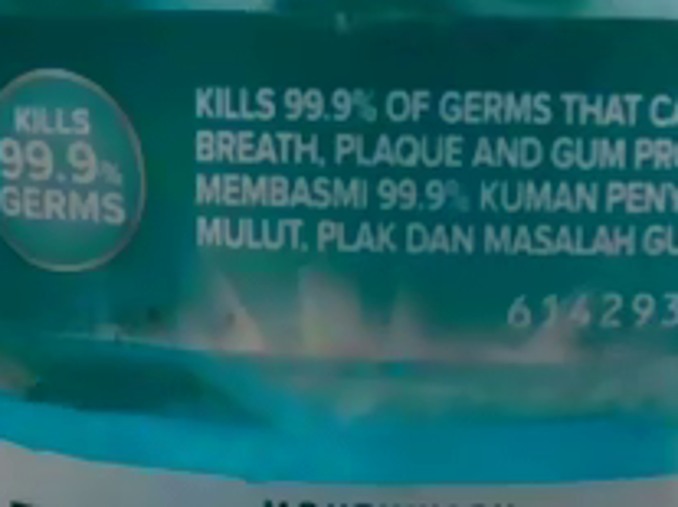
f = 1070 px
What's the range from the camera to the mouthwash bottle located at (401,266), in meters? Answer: Estimated at 0.06 m.
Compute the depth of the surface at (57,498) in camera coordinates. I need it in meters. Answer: Depth: 0.06 m.
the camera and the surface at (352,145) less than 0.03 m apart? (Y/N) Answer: N
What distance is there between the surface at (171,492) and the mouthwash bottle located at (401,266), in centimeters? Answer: It comes to 2 cm.
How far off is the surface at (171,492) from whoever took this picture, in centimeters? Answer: I'd say 6 cm.
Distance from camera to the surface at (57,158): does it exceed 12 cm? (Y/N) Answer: N
